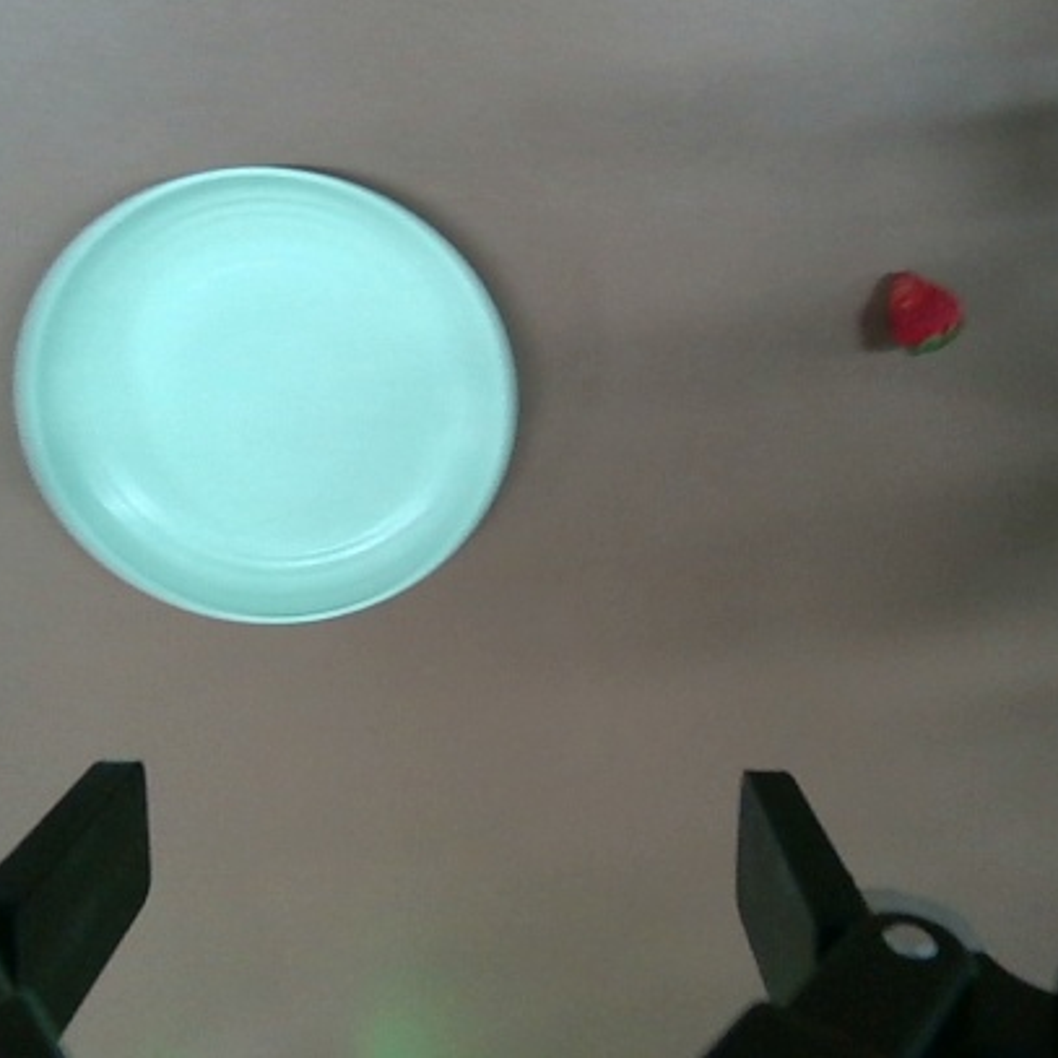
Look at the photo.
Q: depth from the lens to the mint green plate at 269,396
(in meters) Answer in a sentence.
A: The depth is 0.437 metres.
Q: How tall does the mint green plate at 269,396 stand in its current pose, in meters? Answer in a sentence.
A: It stands 0.022 metres high.
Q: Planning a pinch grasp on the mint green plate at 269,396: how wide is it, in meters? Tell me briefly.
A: About 0.202 metres, judging by the image.
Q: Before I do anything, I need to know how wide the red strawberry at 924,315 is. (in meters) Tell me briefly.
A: 0.033 metres
